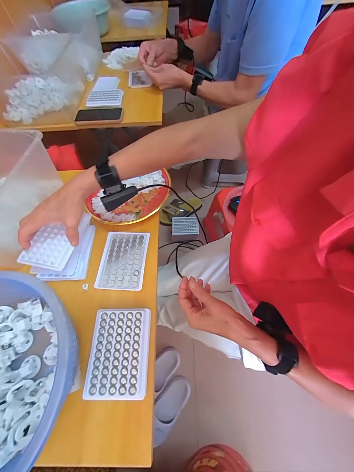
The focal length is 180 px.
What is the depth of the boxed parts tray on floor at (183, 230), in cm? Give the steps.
Endpoints: (171, 228), (199, 228)
Physical span ≈ 14.1 cm
Span in pixels = 199 - 171 = 28 px
Distance = focal length · physical span / span in pixels = 180 · 14.1 / 28 = 90.6 cm
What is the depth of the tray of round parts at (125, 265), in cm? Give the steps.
Endpoints: (122, 232), (122, 290)
Physical span ≈ 12.7 cm
Span in pixels = 290 - 232 = 58 px
Distance = focal length · physical span / span in pixels = 180 · 12.7 / 58 = 39.4 cm
